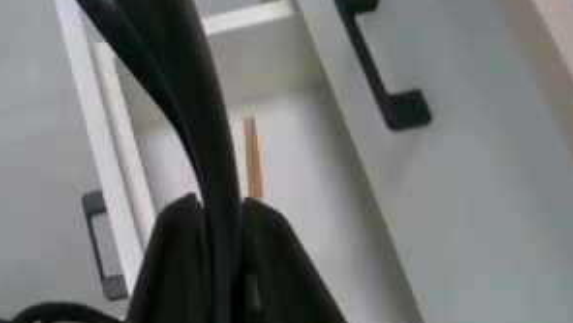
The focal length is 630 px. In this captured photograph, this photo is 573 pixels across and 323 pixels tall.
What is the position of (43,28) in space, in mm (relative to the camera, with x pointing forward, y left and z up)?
(1089, 435, 240)

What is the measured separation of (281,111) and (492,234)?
0.368 metres

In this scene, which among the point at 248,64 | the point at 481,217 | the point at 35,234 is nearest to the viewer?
the point at 481,217

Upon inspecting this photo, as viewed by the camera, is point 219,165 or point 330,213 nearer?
point 219,165

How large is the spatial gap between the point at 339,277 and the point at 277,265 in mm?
518

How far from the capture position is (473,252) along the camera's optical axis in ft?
1.159

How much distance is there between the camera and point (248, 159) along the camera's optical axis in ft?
2.123

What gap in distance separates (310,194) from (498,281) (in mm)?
320

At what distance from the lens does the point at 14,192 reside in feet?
3.196

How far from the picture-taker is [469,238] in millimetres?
355

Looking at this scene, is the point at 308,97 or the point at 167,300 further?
the point at 308,97

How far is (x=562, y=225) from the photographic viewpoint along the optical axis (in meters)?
0.282

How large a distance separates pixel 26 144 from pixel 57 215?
14.1 centimetres

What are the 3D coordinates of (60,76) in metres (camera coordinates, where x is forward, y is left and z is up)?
(1.061, 0.394, 0.150)

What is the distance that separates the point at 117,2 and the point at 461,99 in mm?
265

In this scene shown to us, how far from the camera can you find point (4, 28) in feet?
3.549

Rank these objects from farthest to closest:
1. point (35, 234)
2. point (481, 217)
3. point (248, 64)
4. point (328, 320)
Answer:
point (35, 234), point (248, 64), point (481, 217), point (328, 320)

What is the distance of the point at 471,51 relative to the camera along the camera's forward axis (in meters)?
0.319

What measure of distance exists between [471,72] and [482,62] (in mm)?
10

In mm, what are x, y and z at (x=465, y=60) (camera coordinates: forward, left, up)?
(326, -83, 47)

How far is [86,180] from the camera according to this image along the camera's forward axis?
3.272 ft

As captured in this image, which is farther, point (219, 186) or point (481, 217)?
point (481, 217)

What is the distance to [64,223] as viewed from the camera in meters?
0.965
